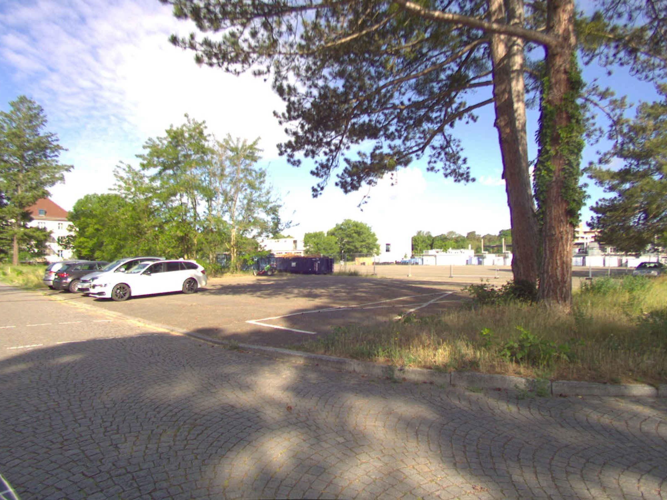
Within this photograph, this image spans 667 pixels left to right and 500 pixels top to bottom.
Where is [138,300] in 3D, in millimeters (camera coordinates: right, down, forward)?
(-7399, 1845, 15209)

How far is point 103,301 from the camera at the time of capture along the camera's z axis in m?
14.9

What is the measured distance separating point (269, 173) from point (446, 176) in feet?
58.5

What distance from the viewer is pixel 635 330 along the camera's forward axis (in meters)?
6.67

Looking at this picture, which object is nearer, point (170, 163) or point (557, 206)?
point (557, 206)

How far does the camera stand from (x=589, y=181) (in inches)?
377

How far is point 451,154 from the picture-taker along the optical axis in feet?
54.5

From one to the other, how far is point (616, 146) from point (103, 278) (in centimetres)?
1848

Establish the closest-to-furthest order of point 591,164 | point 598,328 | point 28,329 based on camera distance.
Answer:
point 598,328
point 28,329
point 591,164

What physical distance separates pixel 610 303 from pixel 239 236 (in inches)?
941

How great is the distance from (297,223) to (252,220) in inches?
172

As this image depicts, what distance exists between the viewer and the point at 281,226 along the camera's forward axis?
97.7 ft

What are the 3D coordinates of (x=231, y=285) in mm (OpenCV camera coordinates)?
(-5241, 1775, 21067)

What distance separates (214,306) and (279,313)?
2815 mm

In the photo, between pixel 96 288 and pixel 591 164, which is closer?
pixel 591 164

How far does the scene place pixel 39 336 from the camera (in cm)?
767

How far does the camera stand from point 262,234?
2987 cm

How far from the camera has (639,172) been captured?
135 ft

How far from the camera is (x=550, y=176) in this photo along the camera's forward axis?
31.2 ft

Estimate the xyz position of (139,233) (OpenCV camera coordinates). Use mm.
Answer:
(-12483, -1014, 25875)

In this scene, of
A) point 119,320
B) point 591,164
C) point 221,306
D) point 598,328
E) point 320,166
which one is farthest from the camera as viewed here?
point 320,166

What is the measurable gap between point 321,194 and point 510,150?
6.18 metres
